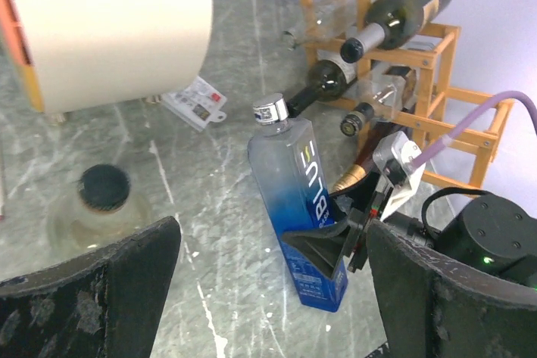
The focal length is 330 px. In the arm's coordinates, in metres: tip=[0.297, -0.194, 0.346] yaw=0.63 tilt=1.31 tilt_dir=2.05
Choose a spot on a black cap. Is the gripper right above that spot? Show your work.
Black cap: at (104, 182)
Spot straight below the gripper: (155, 280)
Error right in the image ≈ -0.072 m
Error up in the image ≈ 0.033 m
Image right, in the arm's axes = (cos(yaw), sin(yaw)) = (cos(0.63), sin(0.63)) = (0.808, 0.589)
Image up, in the arm's axes = (-sin(yaw), cos(yaw)) = (-0.589, 0.808)
Move = error right × image right + error up × image up = -0.072 × (0.808, 0.589) + 0.033 × (-0.589, 0.808) = (-0.078, -0.016) m
New position = tip + move = (0.297, -0.194) + (-0.078, -0.016) = (0.219, -0.210) m
Length of the move = √((-0.078)² + (-0.016)²) = 0.080 m
Lined up (within 0.02 m)? 0.080 ≥ 0.02, so no
